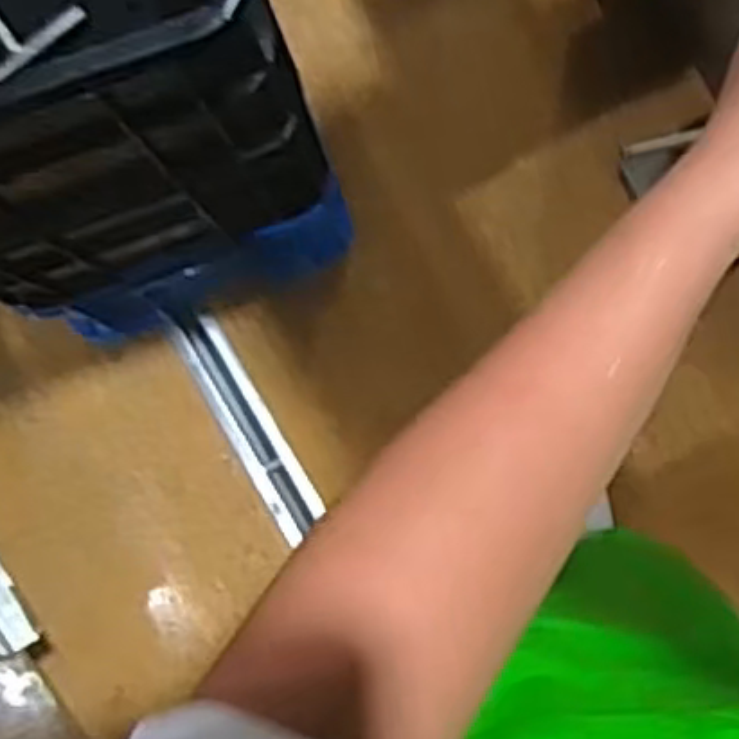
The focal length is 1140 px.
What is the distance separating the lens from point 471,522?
1.050ft

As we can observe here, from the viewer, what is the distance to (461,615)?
1.036ft

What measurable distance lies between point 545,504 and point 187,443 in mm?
1108

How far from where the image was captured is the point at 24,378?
4.697ft

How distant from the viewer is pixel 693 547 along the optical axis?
1362mm

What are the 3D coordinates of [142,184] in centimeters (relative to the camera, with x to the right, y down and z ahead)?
(-19.4, -15.8, 106.1)

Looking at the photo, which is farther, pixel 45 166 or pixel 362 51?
pixel 362 51

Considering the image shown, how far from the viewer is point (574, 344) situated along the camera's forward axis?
351 mm

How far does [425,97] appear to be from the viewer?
140.0cm

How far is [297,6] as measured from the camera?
1.41 metres

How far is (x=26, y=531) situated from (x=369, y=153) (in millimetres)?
609

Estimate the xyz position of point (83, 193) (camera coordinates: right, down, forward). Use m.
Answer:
(-0.227, -0.138, 0.984)

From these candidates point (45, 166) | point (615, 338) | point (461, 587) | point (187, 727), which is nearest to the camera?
point (187, 727)

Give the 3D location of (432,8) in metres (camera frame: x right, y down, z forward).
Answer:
(0.078, -0.417, 1.391)

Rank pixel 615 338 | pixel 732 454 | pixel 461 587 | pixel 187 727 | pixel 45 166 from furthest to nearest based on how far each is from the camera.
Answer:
pixel 732 454 > pixel 45 166 > pixel 615 338 > pixel 461 587 > pixel 187 727

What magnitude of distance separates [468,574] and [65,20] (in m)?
0.74

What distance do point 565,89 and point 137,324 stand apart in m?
0.59

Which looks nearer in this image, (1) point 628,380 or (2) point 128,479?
(1) point 628,380

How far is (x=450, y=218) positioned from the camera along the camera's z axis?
141.4cm

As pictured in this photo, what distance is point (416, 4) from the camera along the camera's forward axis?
54.68 inches

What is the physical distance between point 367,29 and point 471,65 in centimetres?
12.7

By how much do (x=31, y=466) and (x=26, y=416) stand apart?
0.06m
